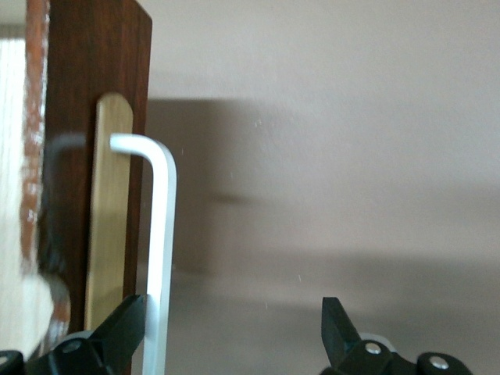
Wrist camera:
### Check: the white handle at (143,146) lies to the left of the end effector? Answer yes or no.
Yes

